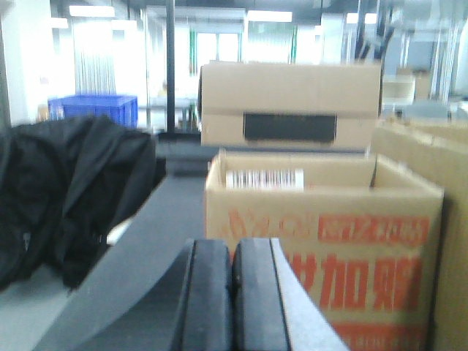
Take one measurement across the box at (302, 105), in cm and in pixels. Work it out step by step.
Physical size ≈ 48.2 cm
Edge pixels: (201, 105), (379, 106)
Apparent size = √((379 − 201)² + (106 − 105)²) = 178 px
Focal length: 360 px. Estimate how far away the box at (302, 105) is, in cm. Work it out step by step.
Distance from the camera = focal length × physical size / apparent size = 360 × 48.2 / 178 = 97.5 cm
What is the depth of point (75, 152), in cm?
104.9
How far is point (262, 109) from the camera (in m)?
0.97
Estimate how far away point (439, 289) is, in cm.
27.3
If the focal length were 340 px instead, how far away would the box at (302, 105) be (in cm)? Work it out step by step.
Distance from the camera = focal length × physical size / apparent size = 340 × 48.2 / 178 = 92.1 cm
